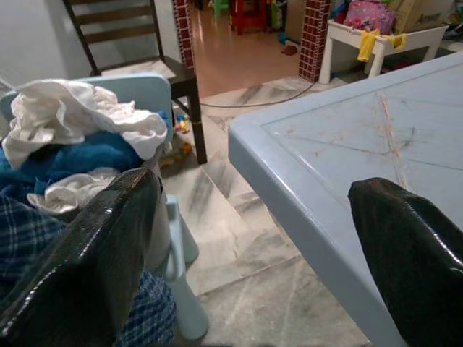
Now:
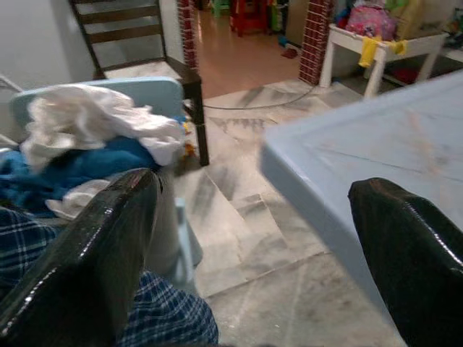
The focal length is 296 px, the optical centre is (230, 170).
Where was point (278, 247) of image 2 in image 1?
[274, 243]
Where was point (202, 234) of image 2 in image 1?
[198, 231]
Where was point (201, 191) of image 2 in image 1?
[198, 189]
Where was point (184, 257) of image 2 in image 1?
[175, 253]
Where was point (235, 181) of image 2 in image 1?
[233, 178]
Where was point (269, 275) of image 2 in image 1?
[265, 271]
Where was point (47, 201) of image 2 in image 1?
[28, 195]
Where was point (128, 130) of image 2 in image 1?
[109, 125]
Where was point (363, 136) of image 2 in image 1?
[330, 122]
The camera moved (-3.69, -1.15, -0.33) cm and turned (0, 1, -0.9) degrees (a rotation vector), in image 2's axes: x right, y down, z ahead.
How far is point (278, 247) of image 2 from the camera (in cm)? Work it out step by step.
In image 1: (274, 243)
Lens distortion: small
Corrected for the turn = (274, 243) rotated by (0, -1, 0.9) degrees = (268, 243)
Disparity in x = 268 - 278 = -10 px
Pixels from centre = 268 - 230 = 38 px
Depth = (focal length · move right - pixels from centre · move ahead) / disparity = (296 · (-3.69) - 38 · (-0.33)) / (-10) = (-1092.24 - (-12.54)) / (-10) = -1079.7 / (-10) = 108.0 cm
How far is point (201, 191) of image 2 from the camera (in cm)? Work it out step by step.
In image 1: (198, 189)
Lens distortion: small
Corrected for the turn = (198, 189) rotated by (0, -1, 0.9) degrees = (192, 188)
Disparity in x = 192 - 201 = -9 px, too small to triangulate
Depth by eye ≈ 132.7 cm
